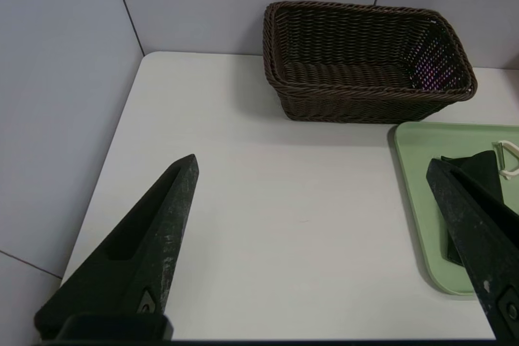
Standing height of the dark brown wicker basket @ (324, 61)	11 centimeters
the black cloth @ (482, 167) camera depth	42 centimeters
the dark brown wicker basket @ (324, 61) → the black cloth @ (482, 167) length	31 centimeters
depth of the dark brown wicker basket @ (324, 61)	56 centimeters
